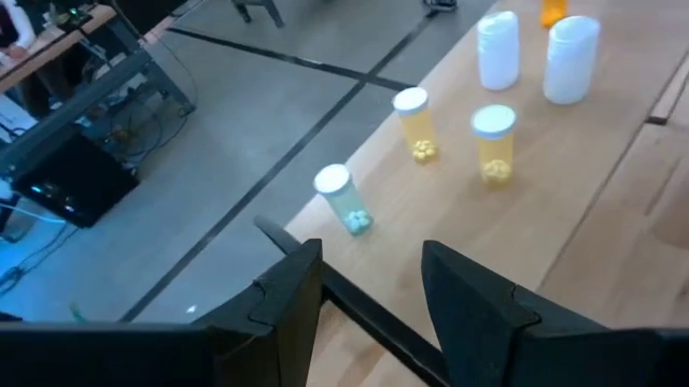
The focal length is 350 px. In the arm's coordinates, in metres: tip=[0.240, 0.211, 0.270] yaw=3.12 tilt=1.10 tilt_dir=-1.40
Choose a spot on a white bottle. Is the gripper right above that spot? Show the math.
White bottle: pixel (498, 25)
Where the gripper would land: (446, 369)
Gap right in the picture ≈ 0.099 m
Gap up in the picture ≈ 0.241 m
Picture right, in the arm's axes = (cos(yaw), sin(yaw)) = (cos(3.12), sin(3.12)) = (-1.000, 0.022)
Picture up, in the arm's axes = (-sin(yaw), cos(yaw)) = (-0.022, -1.000)
Move = gap right · picture right + gap up · picture up = 0.099 · (-1.000, 0.022) + 0.241 · (-0.022, -1.000) = (-0.104, -0.239) m
Goal = tip + move = (0.240, 0.211) + (-0.104, -0.239) = (0.136, -0.028) m
Length of the move = √((-0.104)² + (-0.239)²) = 0.261 m
Lined up (within 0.02 m)? 0.261 ≥ 0.02, so no
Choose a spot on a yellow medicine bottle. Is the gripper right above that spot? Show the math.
Yellow medicine bottle: pixel (410, 102)
Where the gripper would land: (446, 369)
Gap right in the picture ≈ 0.014 m (measured in the arm's xy plane; from this camera angle, the point appears left of the landing spot)
Gap up in the picture ≈ 0.172 m
Picture right, in the arm's axes = (cos(yaw), sin(yaw)) = (cos(3.12), sin(3.12)) = (-1.000, 0.022)
Picture up, in the arm's axes = (-sin(yaw), cos(yaw)) = (-0.022, -1.000)
Move = gap right · picture right + gap up · picture up = 0.014 · (-1.000, 0.022) + 0.172 · (-0.022, -1.000) = (-0.018, -0.172) m
Goal = tip + move = (0.240, 0.211) + (-0.018, -0.172) = (0.222, 0.039) m
Length of the move = √((-0.018)² + (-0.172)²) = 0.173 m
Lined up (within 0.02 m)? 0.173 ≥ 0.02, so no
